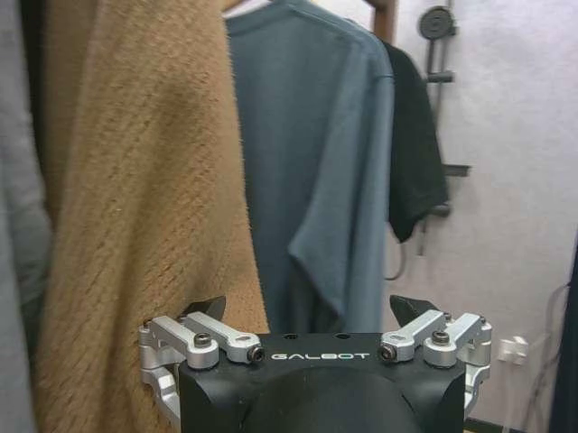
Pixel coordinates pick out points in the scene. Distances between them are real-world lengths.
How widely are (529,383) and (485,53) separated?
4.281 feet

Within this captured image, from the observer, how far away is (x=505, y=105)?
1259 millimetres

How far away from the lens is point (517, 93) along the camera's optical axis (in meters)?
1.244

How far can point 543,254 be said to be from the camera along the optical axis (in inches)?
49.28

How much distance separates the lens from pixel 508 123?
1.259 metres

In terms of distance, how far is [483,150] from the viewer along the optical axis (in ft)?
4.238

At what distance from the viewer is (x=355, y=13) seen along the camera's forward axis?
4.575ft

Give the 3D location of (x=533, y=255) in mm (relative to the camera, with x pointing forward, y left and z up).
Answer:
(1261, -971, -163)

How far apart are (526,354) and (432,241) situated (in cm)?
55.6

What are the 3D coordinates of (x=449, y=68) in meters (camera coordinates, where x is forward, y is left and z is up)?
(1.312, -0.671, 0.588)

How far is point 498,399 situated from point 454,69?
135.3 cm

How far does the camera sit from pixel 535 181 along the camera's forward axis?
1245 mm

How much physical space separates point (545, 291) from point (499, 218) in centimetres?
32.1

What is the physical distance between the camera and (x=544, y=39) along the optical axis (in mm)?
1209

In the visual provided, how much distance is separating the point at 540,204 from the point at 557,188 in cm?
8.0

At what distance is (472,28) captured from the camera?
4.183 feet

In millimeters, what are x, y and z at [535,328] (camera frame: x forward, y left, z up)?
(1272, -985, -450)

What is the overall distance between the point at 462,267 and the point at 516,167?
0.441m
